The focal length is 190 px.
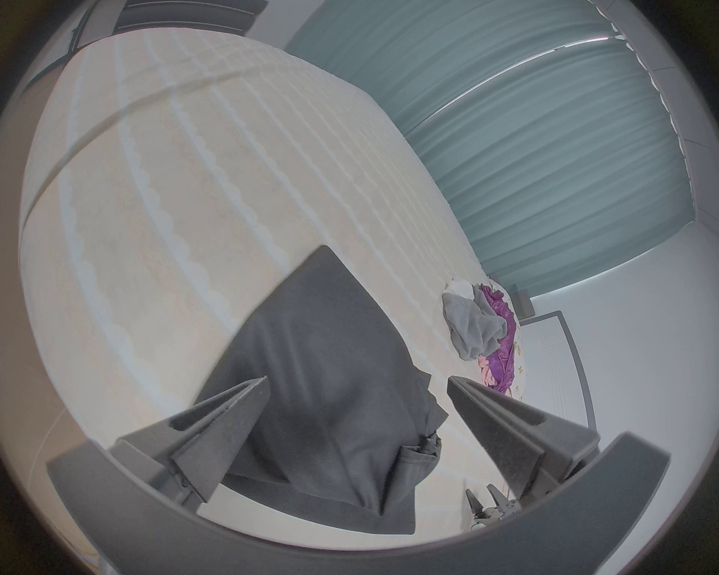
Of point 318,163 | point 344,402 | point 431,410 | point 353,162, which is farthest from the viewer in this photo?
point 353,162

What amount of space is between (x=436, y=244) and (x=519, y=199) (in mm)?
1166

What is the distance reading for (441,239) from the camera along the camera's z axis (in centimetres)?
63.7

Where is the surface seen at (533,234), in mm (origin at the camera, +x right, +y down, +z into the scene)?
(1330, -407, 1139)

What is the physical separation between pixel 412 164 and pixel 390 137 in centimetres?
15.8

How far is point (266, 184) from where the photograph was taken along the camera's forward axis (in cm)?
20.2

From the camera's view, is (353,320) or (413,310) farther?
(413,310)

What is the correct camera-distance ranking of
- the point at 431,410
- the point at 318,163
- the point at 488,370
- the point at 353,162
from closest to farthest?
the point at 431,410 < the point at 318,163 < the point at 353,162 < the point at 488,370

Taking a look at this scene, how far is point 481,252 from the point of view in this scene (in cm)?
144.5

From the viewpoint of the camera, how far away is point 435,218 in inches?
26.85

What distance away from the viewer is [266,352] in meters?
0.137

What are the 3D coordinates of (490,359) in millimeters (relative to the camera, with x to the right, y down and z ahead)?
(418, 227, 522)

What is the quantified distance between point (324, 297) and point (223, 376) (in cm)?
11.5

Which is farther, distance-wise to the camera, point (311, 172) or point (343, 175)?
point (343, 175)

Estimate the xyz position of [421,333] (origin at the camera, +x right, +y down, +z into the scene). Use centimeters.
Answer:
(10.9, 8.1, 32.8)

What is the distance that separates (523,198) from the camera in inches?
41.41

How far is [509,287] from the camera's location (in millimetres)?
1465

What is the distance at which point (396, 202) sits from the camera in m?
0.448

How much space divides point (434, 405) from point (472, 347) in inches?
8.05

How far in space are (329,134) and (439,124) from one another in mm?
1268

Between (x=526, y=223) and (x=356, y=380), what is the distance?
1.673m

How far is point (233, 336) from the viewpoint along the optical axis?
0.441 feet

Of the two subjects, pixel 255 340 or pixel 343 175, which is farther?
pixel 343 175
